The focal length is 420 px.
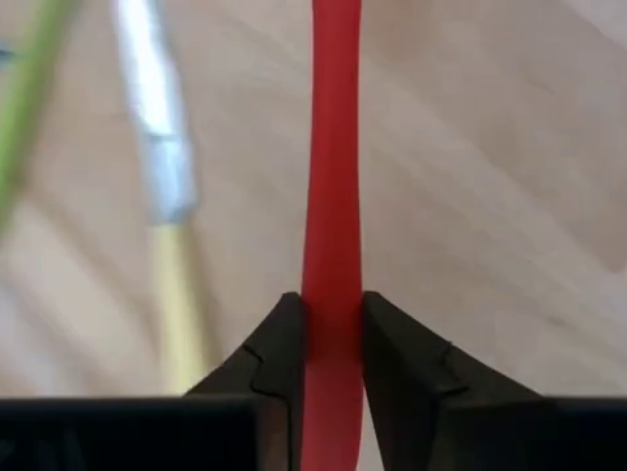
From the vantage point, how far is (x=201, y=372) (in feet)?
0.60

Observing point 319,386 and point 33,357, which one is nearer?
point 319,386

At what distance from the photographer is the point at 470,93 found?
147 mm

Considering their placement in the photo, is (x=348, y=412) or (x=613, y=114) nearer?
(x=348, y=412)

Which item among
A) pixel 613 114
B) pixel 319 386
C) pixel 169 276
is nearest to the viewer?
pixel 319 386

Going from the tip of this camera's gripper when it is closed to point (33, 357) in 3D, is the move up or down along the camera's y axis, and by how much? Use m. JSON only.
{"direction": "down", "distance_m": 0.046}

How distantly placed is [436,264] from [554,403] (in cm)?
12.2

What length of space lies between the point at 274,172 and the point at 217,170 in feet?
0.08

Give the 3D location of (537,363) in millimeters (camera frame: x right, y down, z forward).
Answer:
(79, 45, 153)

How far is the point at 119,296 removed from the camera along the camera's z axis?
19.5 cm

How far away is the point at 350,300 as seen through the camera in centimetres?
9.9

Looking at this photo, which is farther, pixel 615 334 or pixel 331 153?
pixel 615 334

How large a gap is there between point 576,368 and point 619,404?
0.14m

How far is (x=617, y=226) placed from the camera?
0.14m

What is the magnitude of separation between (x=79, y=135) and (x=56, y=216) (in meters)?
0.04

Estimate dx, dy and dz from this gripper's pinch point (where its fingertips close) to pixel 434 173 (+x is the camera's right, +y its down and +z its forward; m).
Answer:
(0.039, -0.042, 0.044)

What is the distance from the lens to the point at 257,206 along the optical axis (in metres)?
0.17

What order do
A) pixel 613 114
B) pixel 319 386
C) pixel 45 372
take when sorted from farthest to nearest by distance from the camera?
1. pixel 45 372
2. pixel 613 114
3. pixel 319 386

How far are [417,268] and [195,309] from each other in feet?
0.31

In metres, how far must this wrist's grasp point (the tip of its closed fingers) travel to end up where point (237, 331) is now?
0.09

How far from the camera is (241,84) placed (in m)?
0.17

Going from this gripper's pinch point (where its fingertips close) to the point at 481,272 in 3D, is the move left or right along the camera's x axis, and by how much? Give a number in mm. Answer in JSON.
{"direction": "right", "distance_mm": 56}

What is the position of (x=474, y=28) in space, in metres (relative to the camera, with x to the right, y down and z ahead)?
(0.054, -0.069, 0.144)

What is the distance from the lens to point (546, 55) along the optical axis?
140mm

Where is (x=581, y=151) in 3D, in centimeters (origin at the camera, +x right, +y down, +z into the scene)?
(8.6, -2.7, 14.1)

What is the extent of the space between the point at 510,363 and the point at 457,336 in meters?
0.02

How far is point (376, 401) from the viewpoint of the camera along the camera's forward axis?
8.5 centimetres
